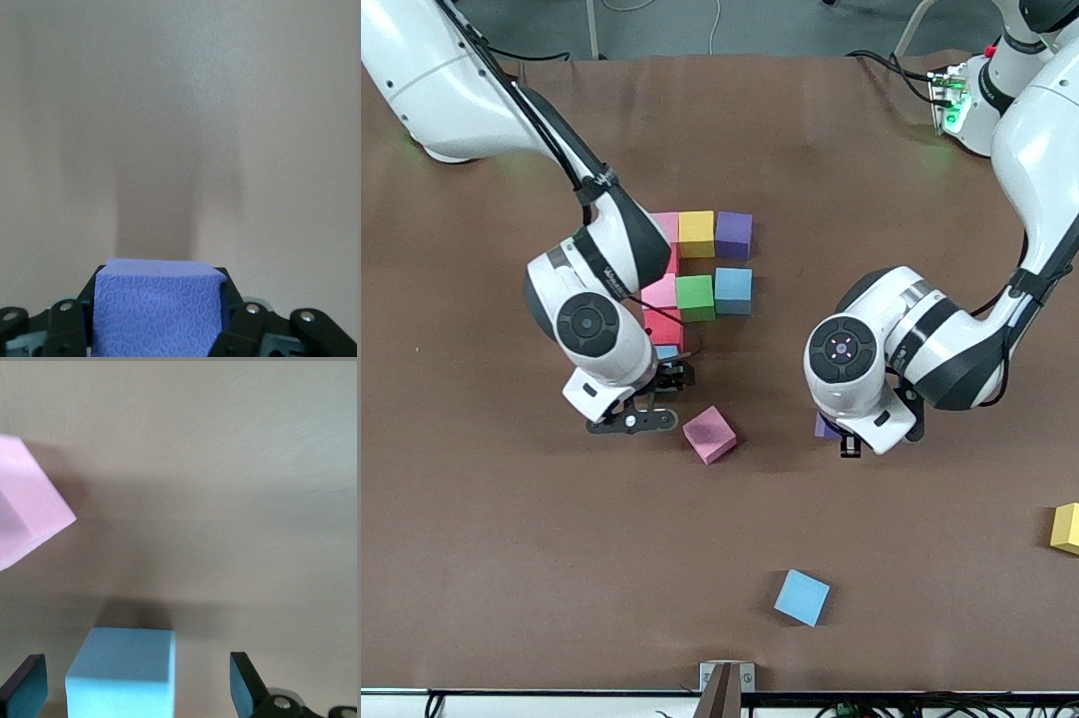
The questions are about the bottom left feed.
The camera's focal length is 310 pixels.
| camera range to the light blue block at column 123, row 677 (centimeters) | 16 |
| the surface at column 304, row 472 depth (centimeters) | 20 |
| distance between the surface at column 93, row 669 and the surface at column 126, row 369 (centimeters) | 17 |
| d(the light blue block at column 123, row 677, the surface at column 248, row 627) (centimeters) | 10 |
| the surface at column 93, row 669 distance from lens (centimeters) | 17 |
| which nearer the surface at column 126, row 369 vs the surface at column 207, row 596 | surface at column 126, row 369 |
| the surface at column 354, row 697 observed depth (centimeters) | 23 |
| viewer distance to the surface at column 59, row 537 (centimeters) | 21 |
